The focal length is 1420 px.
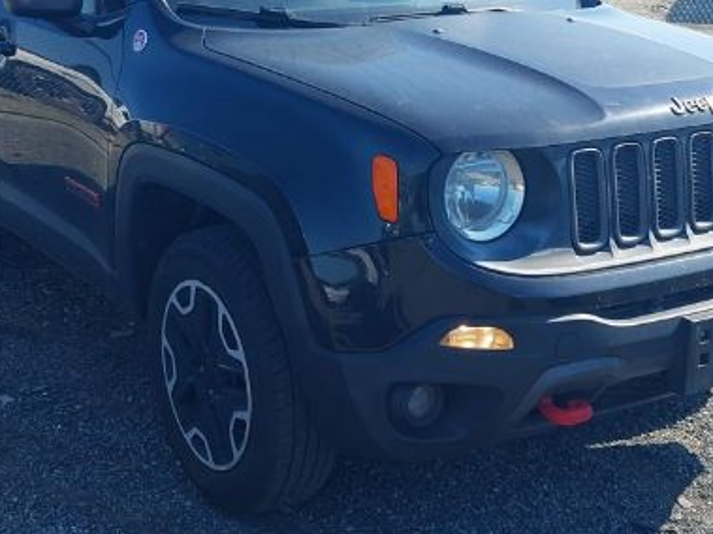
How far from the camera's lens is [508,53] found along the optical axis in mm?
4250

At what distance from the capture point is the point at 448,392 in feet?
12.3

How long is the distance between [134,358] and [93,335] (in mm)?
337

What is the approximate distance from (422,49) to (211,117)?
2.27 feet

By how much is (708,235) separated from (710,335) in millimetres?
306

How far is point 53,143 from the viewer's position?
5008 millimetres

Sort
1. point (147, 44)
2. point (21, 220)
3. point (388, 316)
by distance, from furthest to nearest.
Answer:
point (21, 220) > point (147, 44) > point (388, 316)

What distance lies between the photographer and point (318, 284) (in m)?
3.68

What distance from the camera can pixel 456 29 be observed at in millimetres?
4549

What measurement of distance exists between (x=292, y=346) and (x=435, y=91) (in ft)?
2.62

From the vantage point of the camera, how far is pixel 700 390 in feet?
12.6

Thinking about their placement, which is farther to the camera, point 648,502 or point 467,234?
point 648,502

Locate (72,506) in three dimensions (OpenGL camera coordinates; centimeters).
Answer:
(-87, -74, -436)

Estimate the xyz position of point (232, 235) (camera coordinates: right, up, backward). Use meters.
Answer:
(-0.36, 0.09, -4.07)

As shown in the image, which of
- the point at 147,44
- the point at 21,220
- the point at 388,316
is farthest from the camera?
the point at 21,220

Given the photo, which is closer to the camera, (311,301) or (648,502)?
(311,301)

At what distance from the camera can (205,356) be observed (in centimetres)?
417

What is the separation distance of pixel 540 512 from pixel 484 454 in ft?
1.34

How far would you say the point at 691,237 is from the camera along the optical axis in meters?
3.93

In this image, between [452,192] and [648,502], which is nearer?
[452,192]

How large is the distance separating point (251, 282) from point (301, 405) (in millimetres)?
363

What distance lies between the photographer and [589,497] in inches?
175

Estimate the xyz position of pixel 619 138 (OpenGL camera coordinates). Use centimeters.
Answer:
(70, 34, -381)
